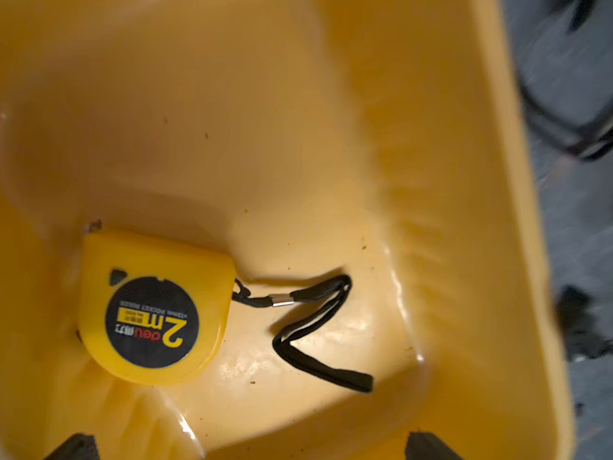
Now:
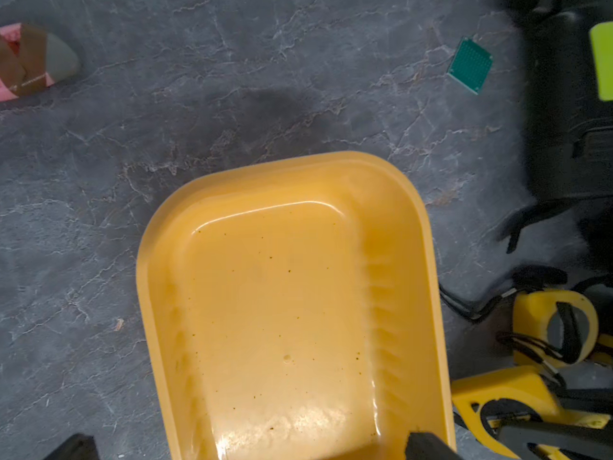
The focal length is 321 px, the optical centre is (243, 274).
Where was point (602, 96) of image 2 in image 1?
out of view
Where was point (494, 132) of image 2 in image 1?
out of view
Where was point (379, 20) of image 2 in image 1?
out of view
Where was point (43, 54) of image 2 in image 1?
out of view
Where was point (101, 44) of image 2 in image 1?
out of view
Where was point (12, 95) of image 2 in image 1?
out of view
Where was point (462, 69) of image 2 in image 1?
out of view
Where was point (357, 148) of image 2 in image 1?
out of view
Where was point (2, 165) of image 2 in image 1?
out of view
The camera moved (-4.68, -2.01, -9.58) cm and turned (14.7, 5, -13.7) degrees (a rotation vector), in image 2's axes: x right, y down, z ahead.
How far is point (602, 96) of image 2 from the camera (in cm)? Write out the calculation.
Same point in image 1: out of view, so can't triangulate
Depth ≈ 21.5 cm
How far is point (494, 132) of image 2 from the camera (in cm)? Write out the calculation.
Same point in image 1: out of view, so can't triangulate
Depth ≈ 25.5 cm
